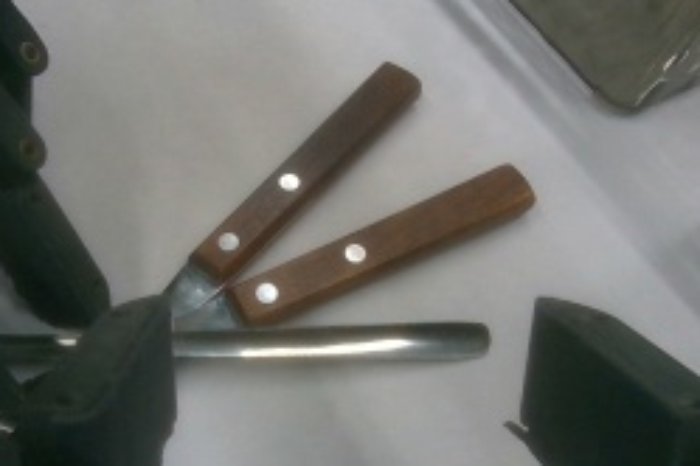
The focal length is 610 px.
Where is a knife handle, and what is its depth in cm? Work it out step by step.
Position in the image: (487, 200)
Edges: (372, 226), (390, 267)
Size in pixels = √((390 - 372)² + (267 - 226)²) = 45 px
Real size ≈ 1.3 cm
Depth = focal length × real size / size in pixels = 610 × 1.3 / 45 = 17.6 cm
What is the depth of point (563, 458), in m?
0.089
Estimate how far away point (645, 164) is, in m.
0.203
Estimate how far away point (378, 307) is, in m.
0.176
